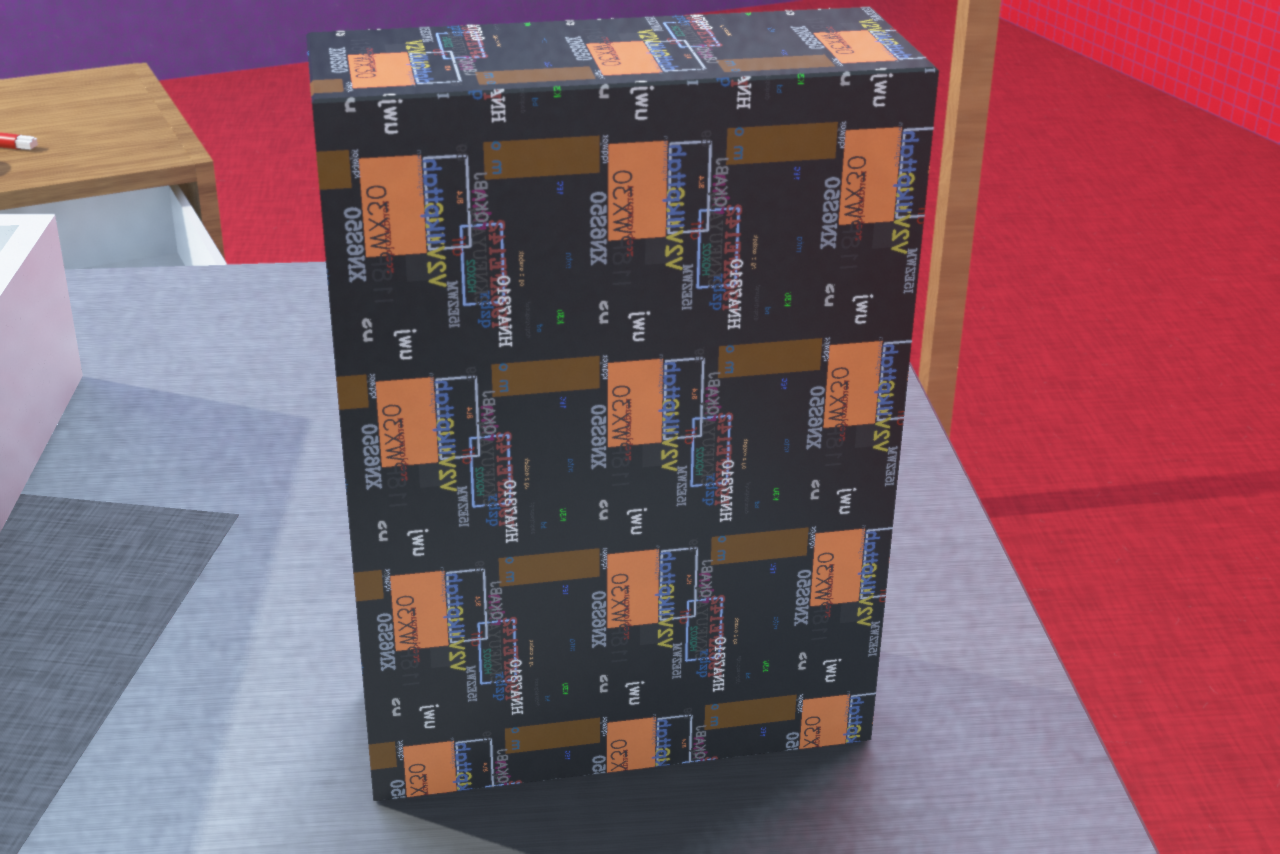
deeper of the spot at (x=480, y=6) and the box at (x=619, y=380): the spot at (x=480, y=6)
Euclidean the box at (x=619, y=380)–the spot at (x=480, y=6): 332.3 cm
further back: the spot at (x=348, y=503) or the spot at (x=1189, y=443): the spot at (x=1189, y=443)
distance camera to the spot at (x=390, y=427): 44.4 cm
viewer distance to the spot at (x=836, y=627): 50.6 cm
